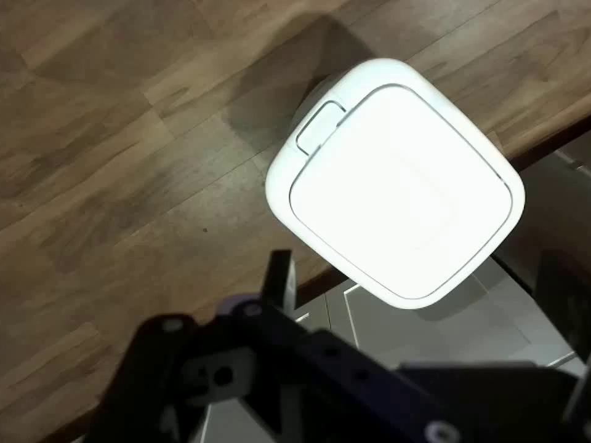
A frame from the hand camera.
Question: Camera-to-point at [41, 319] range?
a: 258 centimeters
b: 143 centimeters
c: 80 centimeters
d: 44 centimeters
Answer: b

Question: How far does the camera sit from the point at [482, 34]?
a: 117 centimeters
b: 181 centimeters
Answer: a

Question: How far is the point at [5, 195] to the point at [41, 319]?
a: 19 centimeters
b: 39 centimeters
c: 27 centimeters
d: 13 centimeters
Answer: b

